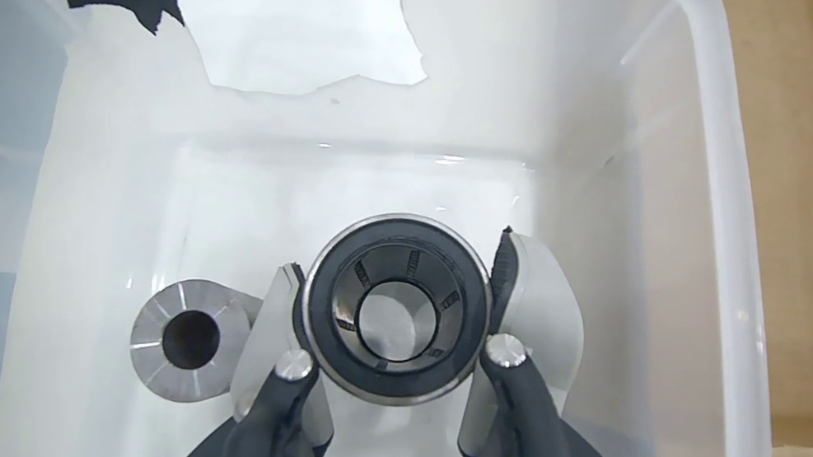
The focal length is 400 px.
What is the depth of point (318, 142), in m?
0.187
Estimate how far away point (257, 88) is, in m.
0.152
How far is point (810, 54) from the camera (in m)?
0.212
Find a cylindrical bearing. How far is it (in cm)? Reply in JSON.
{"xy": [191, 333], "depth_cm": 12.7}
